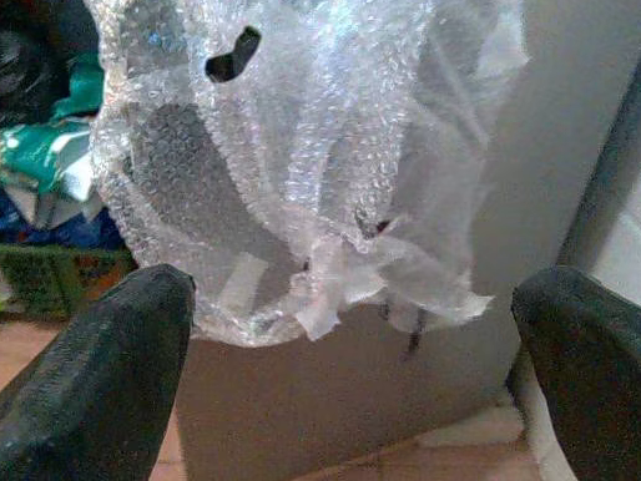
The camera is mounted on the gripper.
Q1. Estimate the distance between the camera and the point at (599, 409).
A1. 7.7 centimetres.

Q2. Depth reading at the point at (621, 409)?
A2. 7.1 centimetres.

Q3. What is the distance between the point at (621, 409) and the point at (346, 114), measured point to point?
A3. 29.4 centimetres.

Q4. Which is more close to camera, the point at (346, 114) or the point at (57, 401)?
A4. The point at (57, 401).

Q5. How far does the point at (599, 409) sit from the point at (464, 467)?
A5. 90.8 centimetres.

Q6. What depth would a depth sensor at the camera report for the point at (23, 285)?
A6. 99.9 centimetres.

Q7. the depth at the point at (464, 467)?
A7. 87.5 centimetres.

